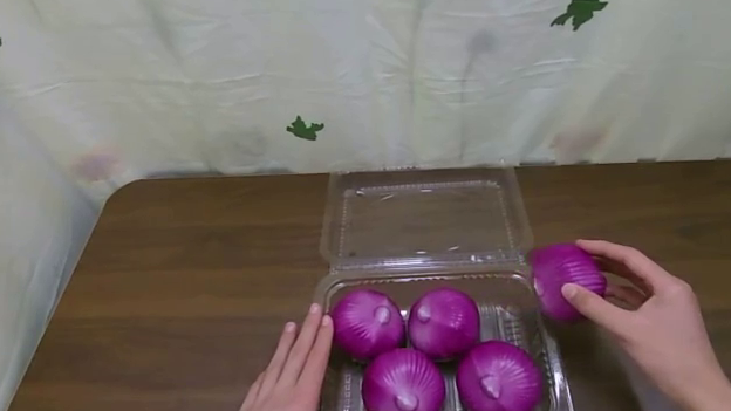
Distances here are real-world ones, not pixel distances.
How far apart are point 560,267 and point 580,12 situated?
10.85 inches

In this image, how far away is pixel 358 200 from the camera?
708 millimetres

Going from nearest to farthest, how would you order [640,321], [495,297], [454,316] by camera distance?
[640,321]
[454,316]
[495,297]

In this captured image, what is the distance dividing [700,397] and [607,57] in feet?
1.164

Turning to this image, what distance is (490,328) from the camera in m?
0.595

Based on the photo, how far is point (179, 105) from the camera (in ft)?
2.165

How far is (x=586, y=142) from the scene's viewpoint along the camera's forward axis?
0.679 meters

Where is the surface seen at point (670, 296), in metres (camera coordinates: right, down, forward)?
(0.232, 0.076, 0.429)

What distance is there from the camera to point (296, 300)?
0.637m

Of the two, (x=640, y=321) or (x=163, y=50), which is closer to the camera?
(x=640, y=321)

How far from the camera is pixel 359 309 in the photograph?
1.843ft

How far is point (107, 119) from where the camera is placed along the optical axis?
2.268 feet

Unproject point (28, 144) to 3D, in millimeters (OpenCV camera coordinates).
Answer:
(-394, -80, 675)

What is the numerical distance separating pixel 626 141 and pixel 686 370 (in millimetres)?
349

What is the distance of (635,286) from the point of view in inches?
20.24

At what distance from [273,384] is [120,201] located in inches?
15.03

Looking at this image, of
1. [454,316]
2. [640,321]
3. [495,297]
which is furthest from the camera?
[495,297]

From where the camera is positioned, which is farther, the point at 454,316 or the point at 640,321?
the point at 454,316

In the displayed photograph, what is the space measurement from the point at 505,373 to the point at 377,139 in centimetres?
33.5

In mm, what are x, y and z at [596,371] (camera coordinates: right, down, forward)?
(220, 174, 554)

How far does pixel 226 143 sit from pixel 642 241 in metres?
0.522

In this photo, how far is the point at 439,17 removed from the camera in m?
0.518
